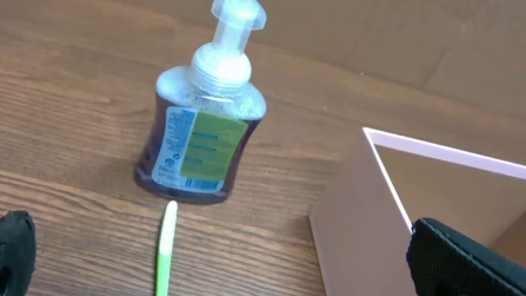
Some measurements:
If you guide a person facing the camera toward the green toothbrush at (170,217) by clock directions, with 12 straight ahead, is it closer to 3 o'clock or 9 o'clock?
3 o'clock.

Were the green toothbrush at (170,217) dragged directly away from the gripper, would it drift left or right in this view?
Left.

